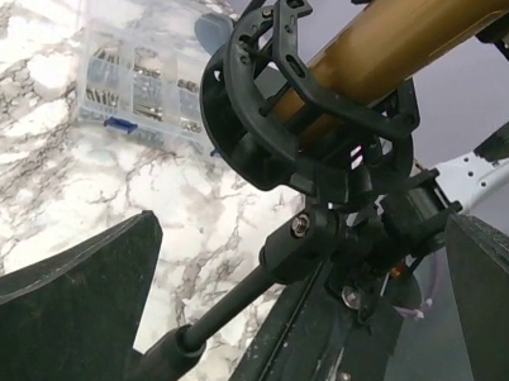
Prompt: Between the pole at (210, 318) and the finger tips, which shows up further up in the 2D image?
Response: The finger tips

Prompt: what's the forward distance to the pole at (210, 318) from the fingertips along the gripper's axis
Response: Around 0.8 inches

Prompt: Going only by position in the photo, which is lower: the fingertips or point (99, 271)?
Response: Point (99, 271)

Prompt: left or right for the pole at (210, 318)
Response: Left

